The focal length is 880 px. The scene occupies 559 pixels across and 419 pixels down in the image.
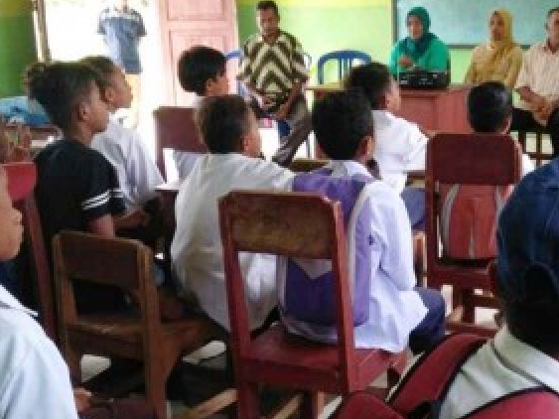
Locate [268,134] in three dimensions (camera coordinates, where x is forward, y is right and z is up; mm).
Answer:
(7981, -90, 667)

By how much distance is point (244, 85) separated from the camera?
20.6ft

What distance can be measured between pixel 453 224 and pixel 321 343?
2.87 feet

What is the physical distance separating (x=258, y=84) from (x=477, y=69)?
1.48 metres

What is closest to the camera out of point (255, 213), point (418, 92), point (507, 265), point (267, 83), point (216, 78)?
point (507, 265)

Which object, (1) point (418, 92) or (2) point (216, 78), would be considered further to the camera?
(1) point (418, 92)

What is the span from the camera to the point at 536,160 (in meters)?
5.51

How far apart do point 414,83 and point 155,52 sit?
4.17 m

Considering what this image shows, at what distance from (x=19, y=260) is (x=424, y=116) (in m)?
3.04

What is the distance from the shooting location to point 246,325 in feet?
7.55

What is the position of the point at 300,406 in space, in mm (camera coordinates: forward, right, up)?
(2611, 62, -588)

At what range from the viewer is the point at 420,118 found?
5180 millimetres

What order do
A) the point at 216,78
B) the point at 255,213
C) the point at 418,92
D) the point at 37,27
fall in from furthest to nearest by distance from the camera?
the point at 37,27 > the point at 418,92 > the point at 216,78 > the point at 255,213

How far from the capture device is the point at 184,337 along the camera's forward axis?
2480 mm

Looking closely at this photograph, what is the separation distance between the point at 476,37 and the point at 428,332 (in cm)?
543

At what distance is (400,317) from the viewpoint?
7.61ft

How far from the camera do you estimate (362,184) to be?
2.30 m

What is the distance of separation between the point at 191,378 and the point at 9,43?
5.02m

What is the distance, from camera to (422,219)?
134 inches

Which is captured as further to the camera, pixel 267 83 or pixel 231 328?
pixel 267 83

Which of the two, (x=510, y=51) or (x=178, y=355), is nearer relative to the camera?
(x=178, y=355)

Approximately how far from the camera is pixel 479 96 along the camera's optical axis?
11.4ft

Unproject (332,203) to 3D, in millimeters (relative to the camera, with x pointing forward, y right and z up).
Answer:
(2013, 121, 14)
